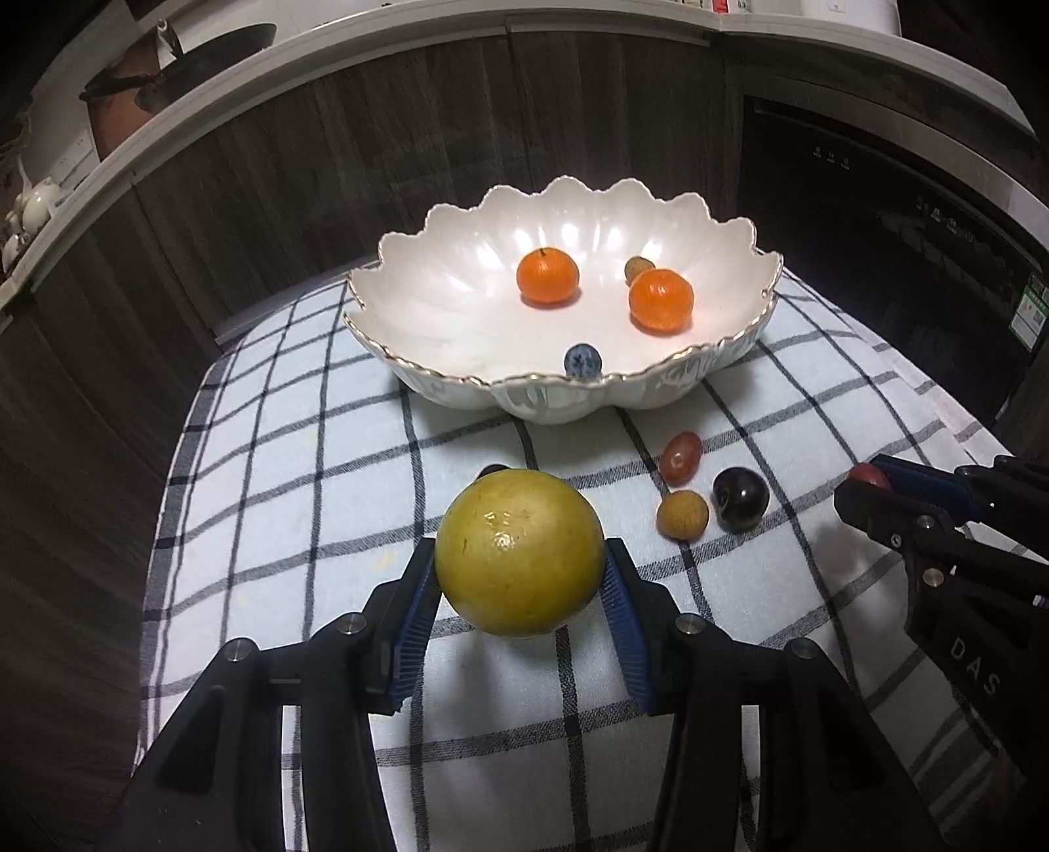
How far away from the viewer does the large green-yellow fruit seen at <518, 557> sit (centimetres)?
About 9.0 centimetres.
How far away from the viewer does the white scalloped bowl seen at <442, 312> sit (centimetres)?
About 29.5 centimetres.
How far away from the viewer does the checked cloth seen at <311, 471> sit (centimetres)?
About 22.4 centimetres.
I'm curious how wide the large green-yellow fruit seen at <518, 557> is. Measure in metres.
The large green-yellow fruit seen at <518, 557>: about 0.043 metres.
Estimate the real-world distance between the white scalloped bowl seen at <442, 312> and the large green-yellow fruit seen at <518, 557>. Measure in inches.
~9.8 inches
